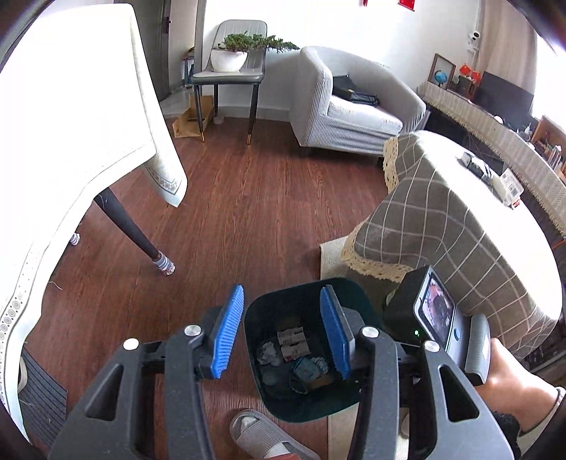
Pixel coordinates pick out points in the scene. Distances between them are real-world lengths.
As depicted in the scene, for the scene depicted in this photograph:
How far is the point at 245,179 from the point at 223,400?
0.902m

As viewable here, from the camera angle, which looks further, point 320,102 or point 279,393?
point 320,102

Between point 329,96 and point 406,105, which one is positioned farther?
point 406,105

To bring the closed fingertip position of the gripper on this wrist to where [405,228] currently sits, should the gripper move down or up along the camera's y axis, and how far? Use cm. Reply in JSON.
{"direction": "up", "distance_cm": 4.4}

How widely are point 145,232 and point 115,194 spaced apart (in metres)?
0.380

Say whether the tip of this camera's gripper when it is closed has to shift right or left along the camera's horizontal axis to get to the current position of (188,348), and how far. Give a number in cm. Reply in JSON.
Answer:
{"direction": "left", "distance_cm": 3.4}

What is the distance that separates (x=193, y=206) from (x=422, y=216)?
2.709ft

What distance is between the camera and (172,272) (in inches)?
25.35

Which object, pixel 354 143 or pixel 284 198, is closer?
pixel 284 198

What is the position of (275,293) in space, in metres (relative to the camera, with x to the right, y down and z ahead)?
(-0.010, 0.098, 0.353)

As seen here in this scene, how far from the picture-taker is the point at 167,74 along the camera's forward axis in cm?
178.0

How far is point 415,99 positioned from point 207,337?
54.43 inches

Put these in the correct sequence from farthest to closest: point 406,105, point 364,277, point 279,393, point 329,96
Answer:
point 406,105, point 329,96, point 364,277, point 279,393

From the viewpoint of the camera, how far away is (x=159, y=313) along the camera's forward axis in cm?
55.1

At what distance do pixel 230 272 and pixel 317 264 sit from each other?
29.7 centimetres

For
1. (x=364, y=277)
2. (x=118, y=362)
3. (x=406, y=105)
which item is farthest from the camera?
(x=406, y=105)

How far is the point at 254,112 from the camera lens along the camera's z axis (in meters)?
1.111

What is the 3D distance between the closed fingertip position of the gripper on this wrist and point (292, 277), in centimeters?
58.1

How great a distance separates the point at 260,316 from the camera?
0.399m

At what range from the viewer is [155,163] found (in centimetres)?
35.4

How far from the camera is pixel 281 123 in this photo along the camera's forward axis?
1534 mm

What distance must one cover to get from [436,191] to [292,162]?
100.1 centimetres

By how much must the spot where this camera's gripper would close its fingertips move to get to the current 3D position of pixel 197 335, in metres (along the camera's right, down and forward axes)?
(-0.034, 0.006, -0.054)

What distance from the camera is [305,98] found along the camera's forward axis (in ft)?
3.070

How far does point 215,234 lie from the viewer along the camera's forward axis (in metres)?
0.772

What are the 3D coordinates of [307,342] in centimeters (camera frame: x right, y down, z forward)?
(7.2, 30.2, 55.3)

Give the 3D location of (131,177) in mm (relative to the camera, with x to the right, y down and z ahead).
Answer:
(-806, -305, 940)
